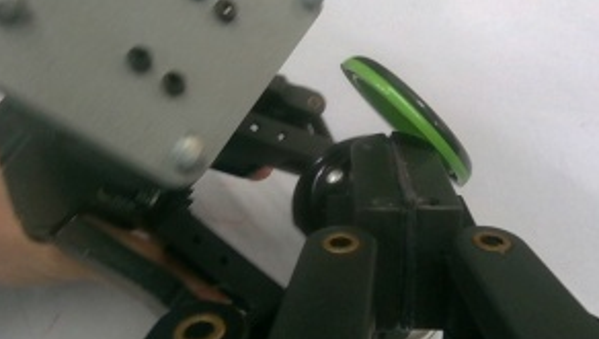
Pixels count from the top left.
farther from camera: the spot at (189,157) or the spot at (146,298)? spot at (146,298)
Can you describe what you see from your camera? I see black mechanical parts with brass-coloured rings at their joints, and a grey plate with dark screws at the upper left. A green and black disc sits by the black parts, against a white background. Some skin, probably a person's hand or arm, shows at the left edge.
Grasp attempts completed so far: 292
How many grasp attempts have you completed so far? 292 grasp attempts
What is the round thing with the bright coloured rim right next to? The black gripper parts
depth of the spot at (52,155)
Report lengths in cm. 9.8
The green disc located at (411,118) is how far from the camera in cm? 11.4
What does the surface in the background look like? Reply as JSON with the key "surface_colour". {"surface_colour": "white"}
